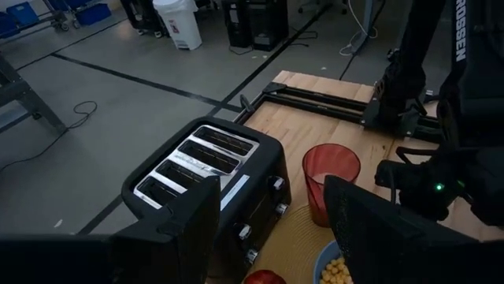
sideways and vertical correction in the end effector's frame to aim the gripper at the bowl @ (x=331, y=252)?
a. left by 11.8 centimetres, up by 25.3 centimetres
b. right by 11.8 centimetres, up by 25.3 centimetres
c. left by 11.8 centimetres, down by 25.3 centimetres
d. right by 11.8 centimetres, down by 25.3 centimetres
d.
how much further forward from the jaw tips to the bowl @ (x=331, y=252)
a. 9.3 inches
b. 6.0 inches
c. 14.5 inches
a.
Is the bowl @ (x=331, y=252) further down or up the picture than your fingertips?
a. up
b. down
b.
